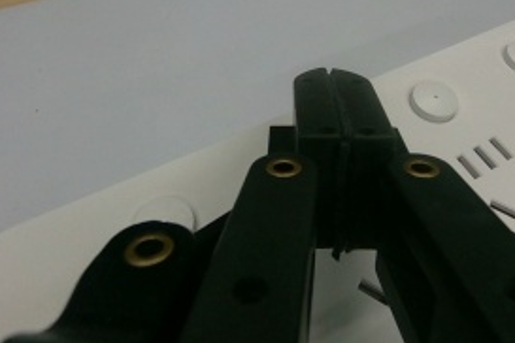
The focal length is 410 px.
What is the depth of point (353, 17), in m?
0.198
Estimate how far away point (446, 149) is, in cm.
11.8
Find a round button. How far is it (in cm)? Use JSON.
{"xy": [434, 100], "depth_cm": 12.6}
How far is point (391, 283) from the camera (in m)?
0.076
